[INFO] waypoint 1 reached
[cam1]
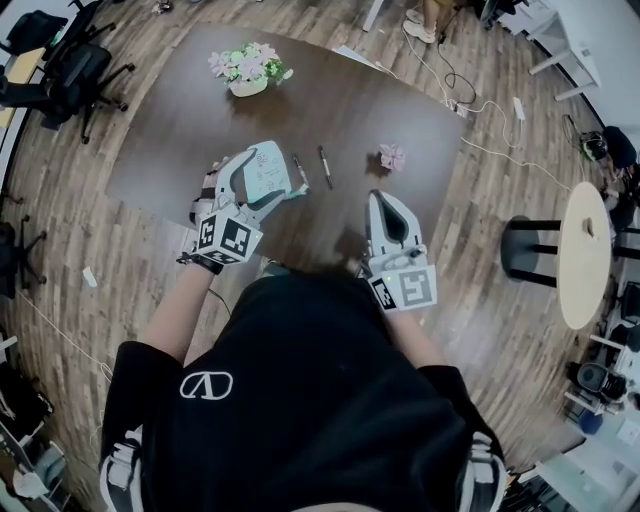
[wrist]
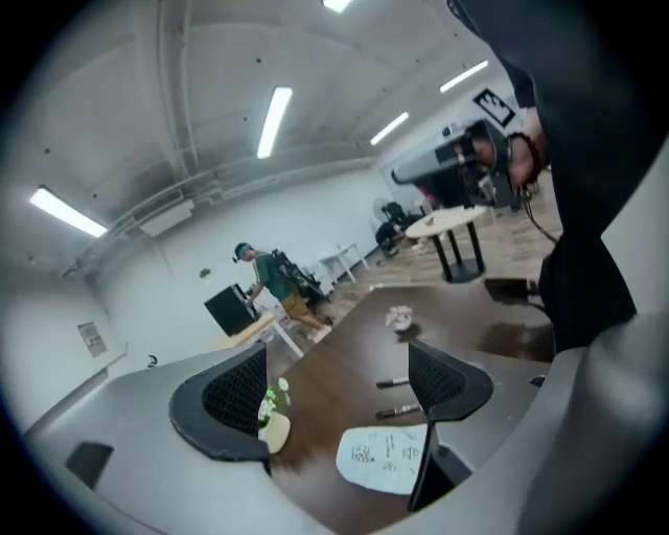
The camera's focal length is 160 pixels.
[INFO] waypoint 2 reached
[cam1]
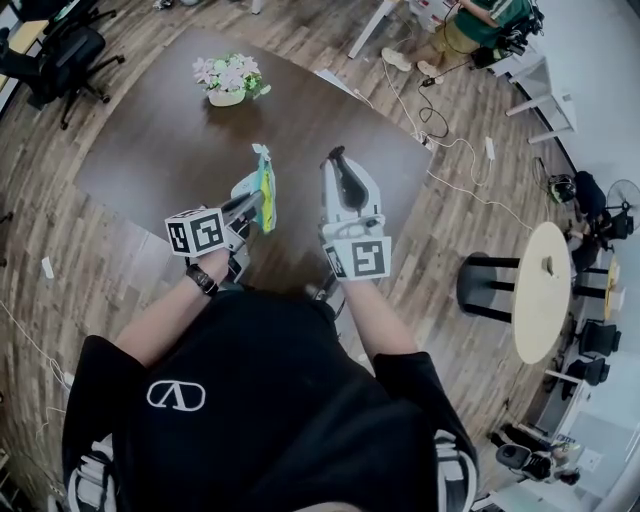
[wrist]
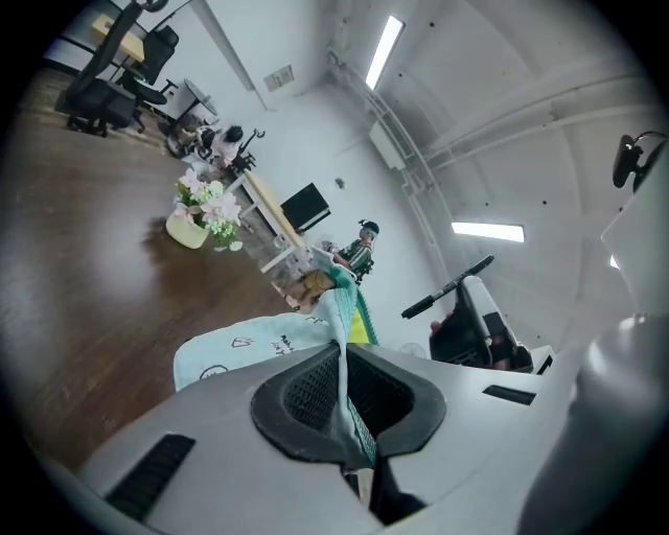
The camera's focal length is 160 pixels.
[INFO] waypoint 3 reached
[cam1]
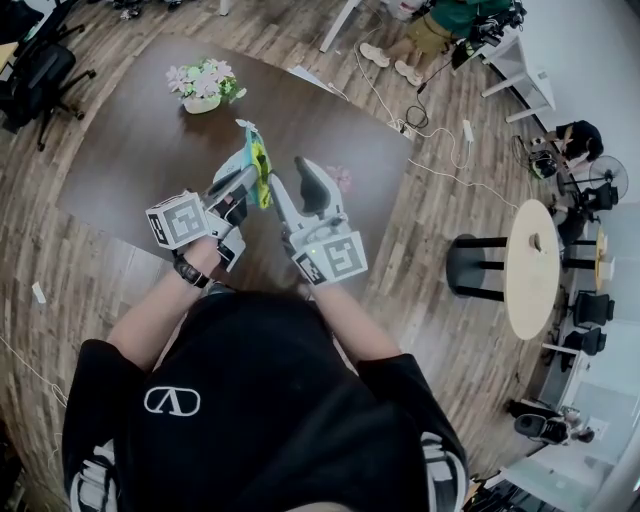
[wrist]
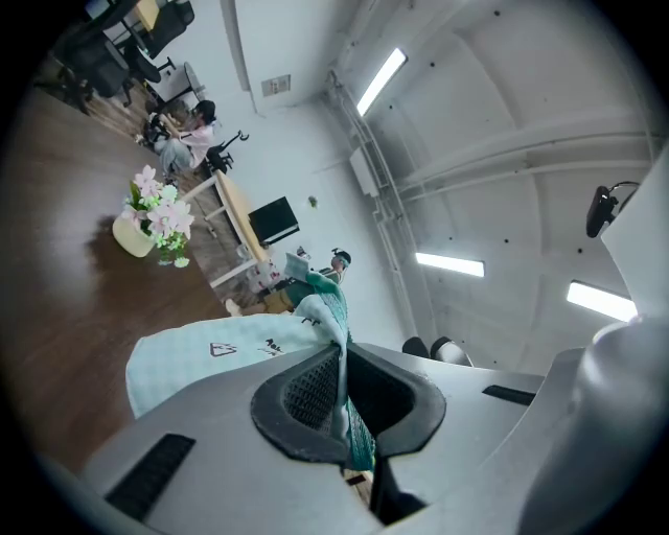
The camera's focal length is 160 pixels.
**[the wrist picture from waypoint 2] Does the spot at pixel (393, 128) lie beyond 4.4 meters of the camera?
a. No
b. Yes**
a

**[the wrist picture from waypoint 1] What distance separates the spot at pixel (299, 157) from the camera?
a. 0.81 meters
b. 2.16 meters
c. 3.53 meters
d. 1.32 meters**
c

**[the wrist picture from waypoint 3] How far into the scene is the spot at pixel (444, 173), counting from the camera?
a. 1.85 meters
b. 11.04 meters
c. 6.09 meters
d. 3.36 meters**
a

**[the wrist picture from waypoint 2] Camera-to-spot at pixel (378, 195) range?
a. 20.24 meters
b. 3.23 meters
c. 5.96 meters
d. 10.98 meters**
b

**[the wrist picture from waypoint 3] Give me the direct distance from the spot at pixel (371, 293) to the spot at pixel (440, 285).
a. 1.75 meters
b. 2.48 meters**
a

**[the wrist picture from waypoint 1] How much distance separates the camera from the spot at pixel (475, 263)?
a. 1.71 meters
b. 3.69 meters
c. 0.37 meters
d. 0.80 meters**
a

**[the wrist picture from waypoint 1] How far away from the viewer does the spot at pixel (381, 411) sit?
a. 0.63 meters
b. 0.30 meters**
b

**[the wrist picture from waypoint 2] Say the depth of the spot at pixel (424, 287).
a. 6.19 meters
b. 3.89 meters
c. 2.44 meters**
b

